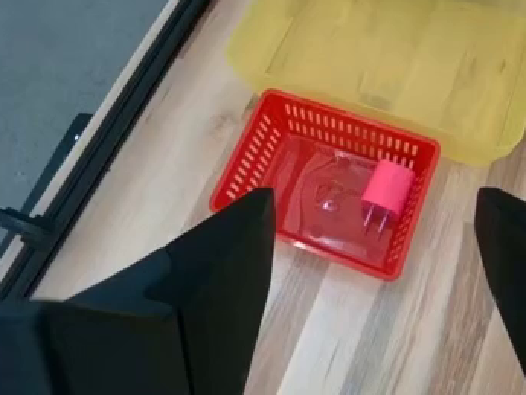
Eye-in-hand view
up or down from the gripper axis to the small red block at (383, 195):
down
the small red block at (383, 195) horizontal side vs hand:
right
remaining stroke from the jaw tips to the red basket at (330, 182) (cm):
29.4
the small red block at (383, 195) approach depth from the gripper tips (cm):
25.5
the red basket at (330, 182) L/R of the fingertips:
left
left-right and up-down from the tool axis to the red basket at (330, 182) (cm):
1.5 to the left, 13.9 down
